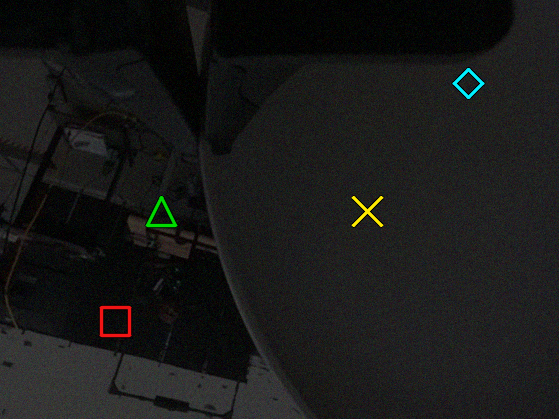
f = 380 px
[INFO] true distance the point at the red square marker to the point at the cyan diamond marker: 278.0 centimetres.
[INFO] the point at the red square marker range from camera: 253.1 centimetres.
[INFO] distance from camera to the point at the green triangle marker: 243.2 centimetres.
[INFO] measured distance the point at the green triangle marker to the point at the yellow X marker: 241.4 centimetres.
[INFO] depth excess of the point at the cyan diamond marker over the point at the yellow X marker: 3.0 centimetres.
